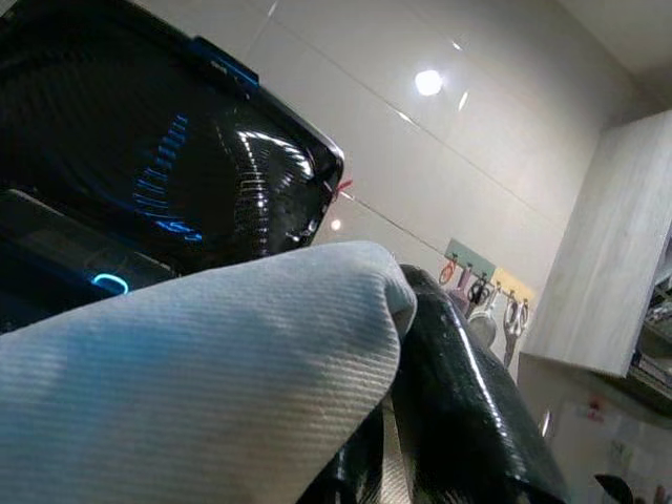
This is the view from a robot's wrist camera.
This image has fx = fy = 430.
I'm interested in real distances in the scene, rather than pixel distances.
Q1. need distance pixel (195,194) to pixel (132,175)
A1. 7.9 centimeters

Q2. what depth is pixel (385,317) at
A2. 6.2 centimeters

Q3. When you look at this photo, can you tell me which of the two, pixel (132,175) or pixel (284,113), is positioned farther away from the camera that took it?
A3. pixel (284,113)

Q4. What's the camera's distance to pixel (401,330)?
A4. 6.7 centimeters

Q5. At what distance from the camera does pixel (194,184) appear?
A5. 56.1 centimeters

